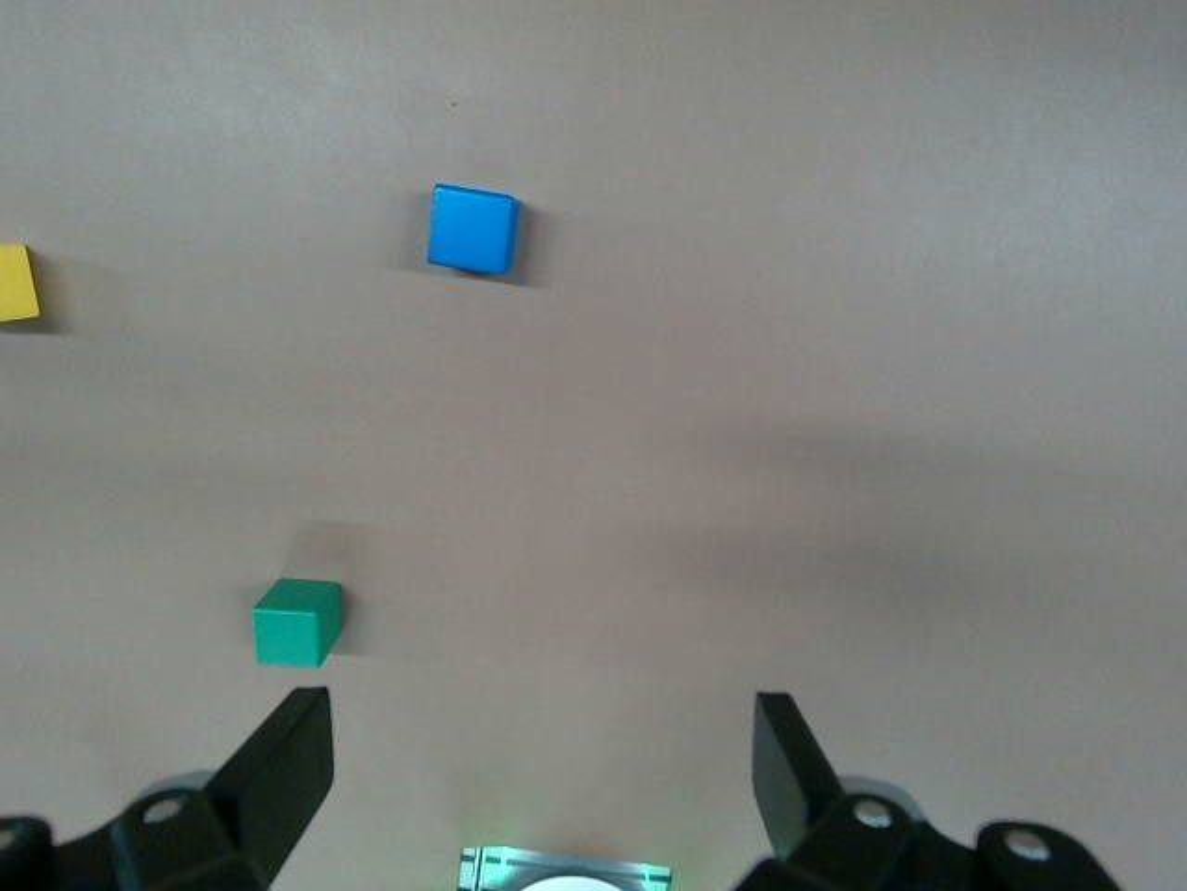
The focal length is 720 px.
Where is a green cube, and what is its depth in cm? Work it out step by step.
Pixel: (297, 622)
Endpoints: (253, 622), (342, 622)
Size in the image = 342 - 253 = 89 px
True size: about 6.7 cm
Depth = focal length * true size / size in the image = 720 * 6.7 / 89 = 54.2 cm
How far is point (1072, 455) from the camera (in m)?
0.554
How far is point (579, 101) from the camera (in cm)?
47.9
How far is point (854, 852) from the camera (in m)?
0.097
